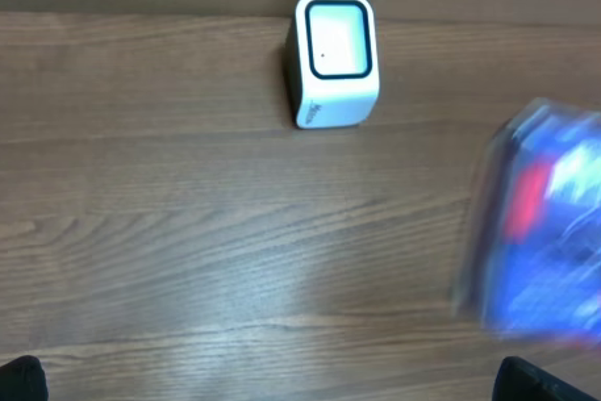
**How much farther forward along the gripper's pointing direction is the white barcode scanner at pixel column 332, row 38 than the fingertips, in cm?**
42

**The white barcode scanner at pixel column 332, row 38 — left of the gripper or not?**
no

